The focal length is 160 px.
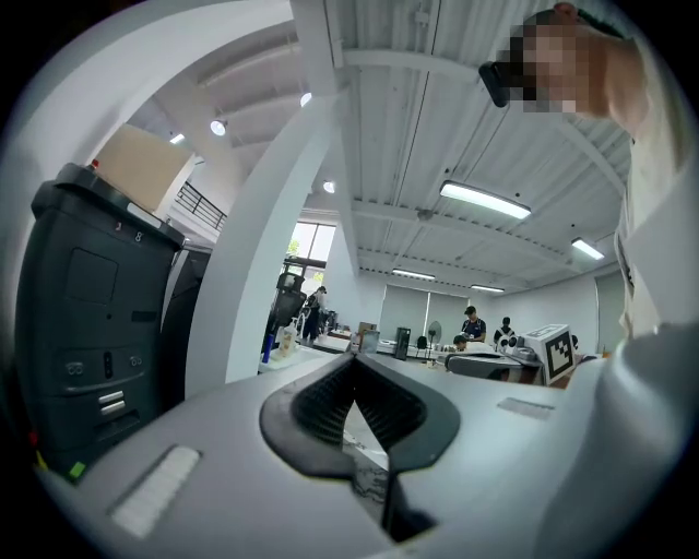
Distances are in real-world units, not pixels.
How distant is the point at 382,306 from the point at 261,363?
4598mm

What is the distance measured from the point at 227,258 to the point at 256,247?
0.128 meters

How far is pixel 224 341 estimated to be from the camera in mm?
461

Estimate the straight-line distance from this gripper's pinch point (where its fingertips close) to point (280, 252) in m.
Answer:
0.677

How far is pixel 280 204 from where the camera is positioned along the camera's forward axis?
605 mm

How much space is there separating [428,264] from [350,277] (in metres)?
2.529

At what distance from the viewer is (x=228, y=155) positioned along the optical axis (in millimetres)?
4057

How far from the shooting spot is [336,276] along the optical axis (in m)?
5.543

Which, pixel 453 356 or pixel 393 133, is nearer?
pixel 453 356

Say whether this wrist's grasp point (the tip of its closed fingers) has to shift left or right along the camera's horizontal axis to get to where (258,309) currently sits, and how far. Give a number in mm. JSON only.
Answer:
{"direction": "left", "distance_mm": 372}

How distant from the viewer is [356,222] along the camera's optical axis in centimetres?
295.9

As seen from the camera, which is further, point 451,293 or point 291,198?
point 451,293

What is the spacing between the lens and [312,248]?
238.38 inches

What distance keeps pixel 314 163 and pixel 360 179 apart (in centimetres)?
136.9

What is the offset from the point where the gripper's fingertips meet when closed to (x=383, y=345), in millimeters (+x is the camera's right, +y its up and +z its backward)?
(1028, -2119, -4799)

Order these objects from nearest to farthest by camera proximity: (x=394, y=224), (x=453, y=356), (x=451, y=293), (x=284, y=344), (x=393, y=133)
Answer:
1. (x=453, y=356)
2. (x=284, y=344)
3. (x=393, y=133)
4. (x=394, y=224)
5. (x=451, y=293)

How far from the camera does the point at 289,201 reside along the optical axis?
0.669 m

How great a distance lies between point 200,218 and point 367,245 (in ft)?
18.096

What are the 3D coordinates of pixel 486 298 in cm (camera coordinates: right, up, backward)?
(424.0, -69.5, -430.5)

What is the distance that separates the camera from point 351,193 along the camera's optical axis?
6.886 ft

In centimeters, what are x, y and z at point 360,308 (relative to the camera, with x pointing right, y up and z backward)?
(32.6, -103.2, -525.1)

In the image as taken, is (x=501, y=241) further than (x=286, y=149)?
Yes

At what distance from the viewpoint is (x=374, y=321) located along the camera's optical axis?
16.779 feet

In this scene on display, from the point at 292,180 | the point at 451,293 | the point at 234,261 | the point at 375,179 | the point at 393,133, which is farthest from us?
the point at 451,293

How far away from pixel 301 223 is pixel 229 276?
6455 millimetres

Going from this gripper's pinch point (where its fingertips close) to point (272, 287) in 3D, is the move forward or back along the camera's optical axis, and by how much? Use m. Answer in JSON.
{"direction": "forward", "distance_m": 0.566}

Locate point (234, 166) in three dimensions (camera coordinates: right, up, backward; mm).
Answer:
(-4106, 3886, -4478)
